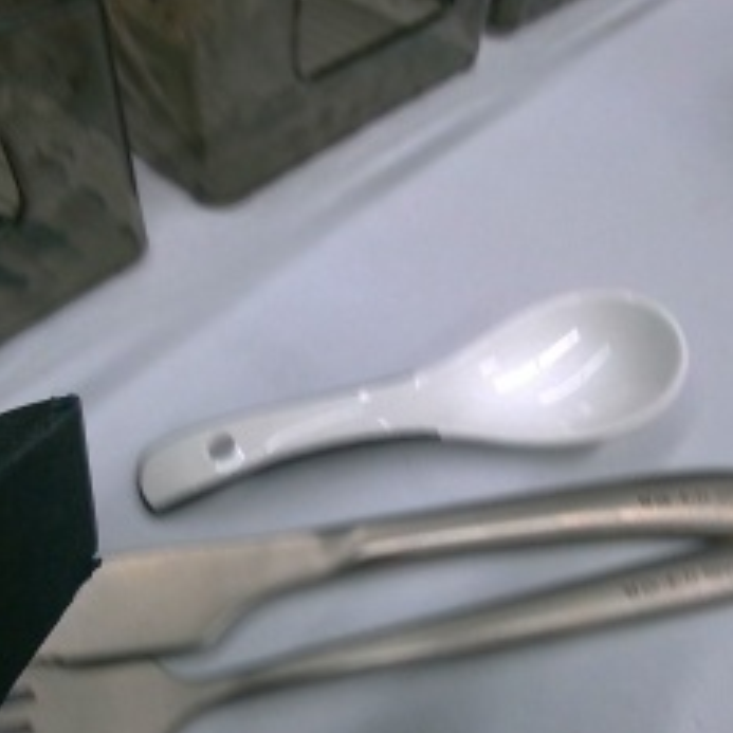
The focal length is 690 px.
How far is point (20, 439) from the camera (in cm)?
7.2
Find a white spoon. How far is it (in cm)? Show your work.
Pixel: (572, 372)
Edges: (143, 454), (684, 346)
Span in pixels = √((684 - 143)² + (454 - 346)²) = 552 px
True span ≈ 13.3 cm
Depth = focal length × true span / span in pixels = 690 × 13.3 / 552 = 16.6 cm
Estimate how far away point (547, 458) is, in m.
0.173
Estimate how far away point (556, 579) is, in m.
0.152
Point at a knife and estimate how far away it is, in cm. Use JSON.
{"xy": [160, 601], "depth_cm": 14.1}
